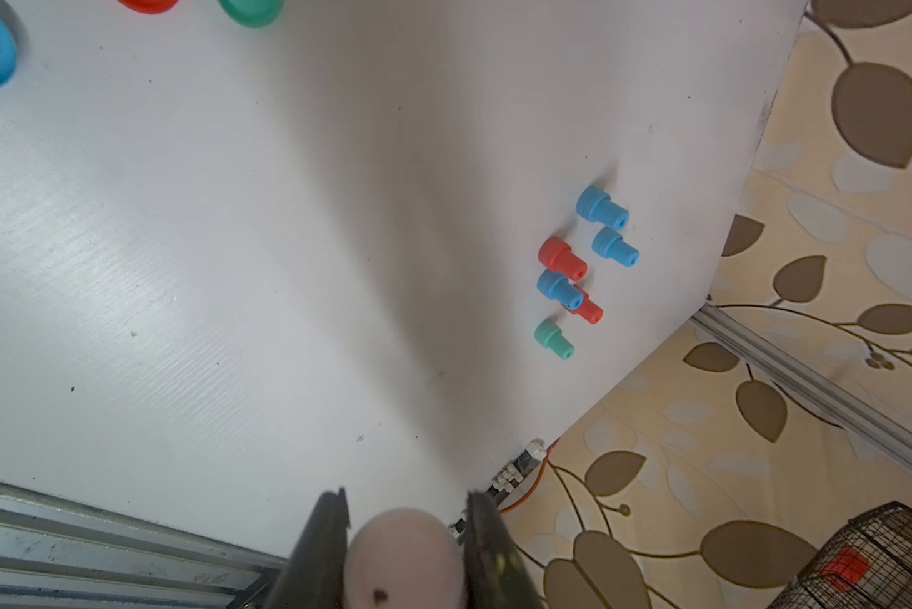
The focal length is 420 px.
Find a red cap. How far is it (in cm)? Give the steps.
Position in the image: (555, 254)
Edges: (544, 243), (580, 279)
Span in pixels = √((580 - 544)² + (279 - 243)²) = 51 px
True span ≈ 4.2 cm
Depth = focal length · true span / span in pixels = 420 · 4.2 / 51 = 34.6 cm
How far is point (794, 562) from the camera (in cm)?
58.6
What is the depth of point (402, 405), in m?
0.398
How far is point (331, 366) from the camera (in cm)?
31.4
